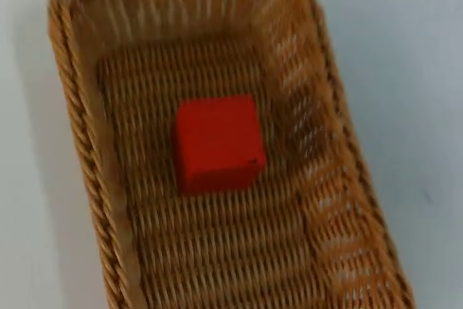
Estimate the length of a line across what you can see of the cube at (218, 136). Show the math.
True size ≈ 6.8 cm
Edge pixels: (214, 97), (224, 191)
Size in pixels = sqrt((224 - 214)^2 + (191 - 97)^2) = 95 px
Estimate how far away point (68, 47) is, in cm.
37.8
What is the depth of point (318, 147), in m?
0.412
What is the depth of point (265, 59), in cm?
45.5
